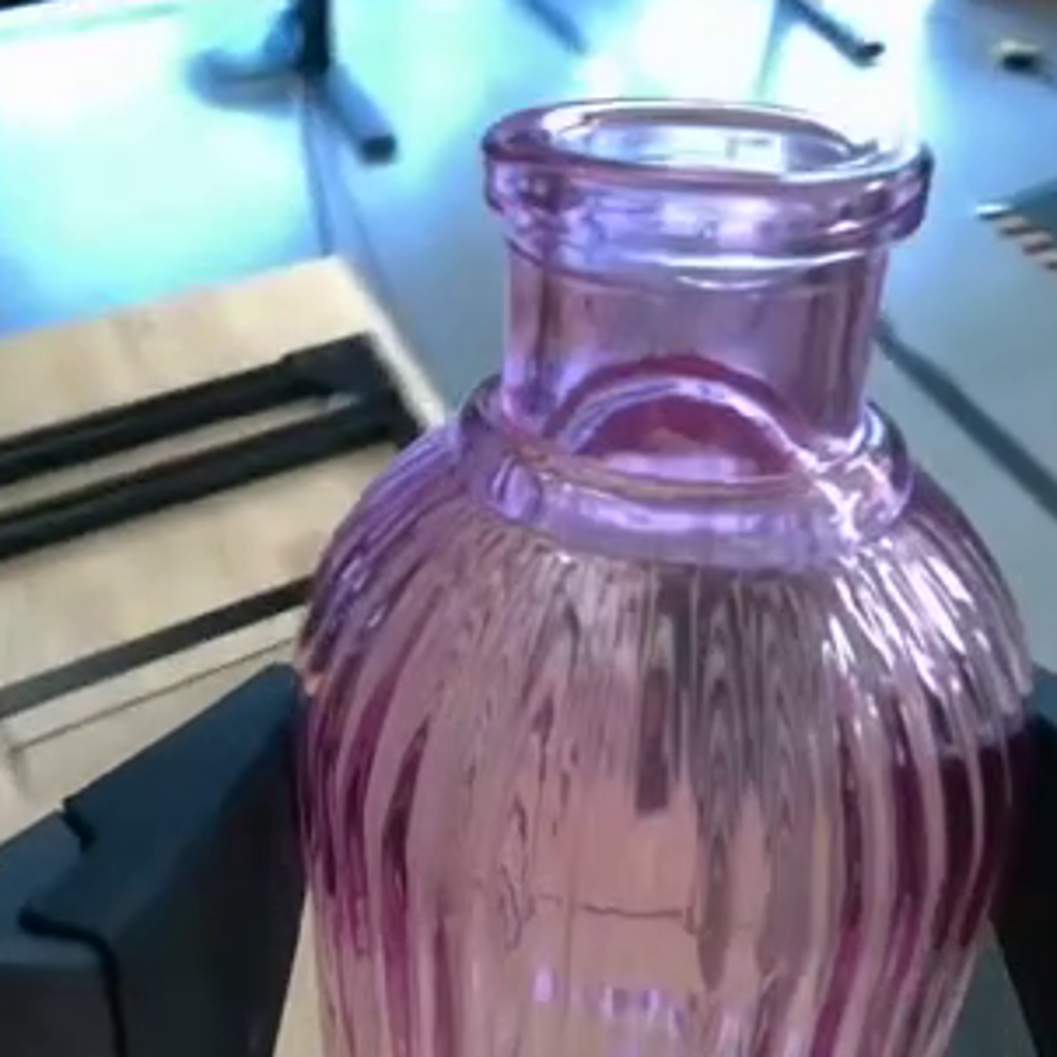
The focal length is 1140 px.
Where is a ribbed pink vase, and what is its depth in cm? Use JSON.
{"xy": [666, 670], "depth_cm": 7.8}
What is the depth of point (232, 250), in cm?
219.1
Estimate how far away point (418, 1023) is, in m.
0.088
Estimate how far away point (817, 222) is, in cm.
7.4
